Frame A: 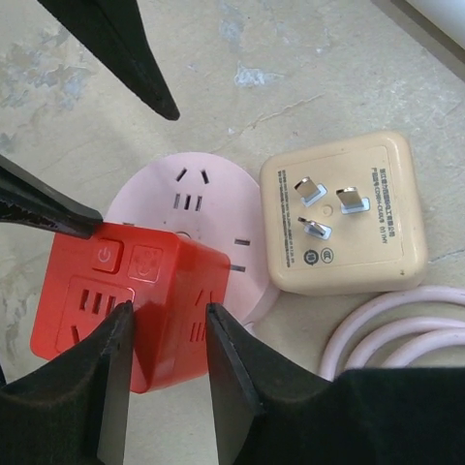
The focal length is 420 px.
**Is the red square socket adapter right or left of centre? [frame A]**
left

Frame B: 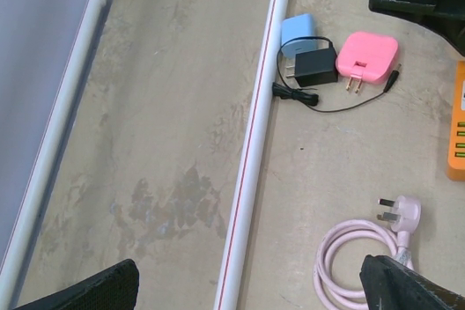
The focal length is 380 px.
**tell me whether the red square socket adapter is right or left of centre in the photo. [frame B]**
right

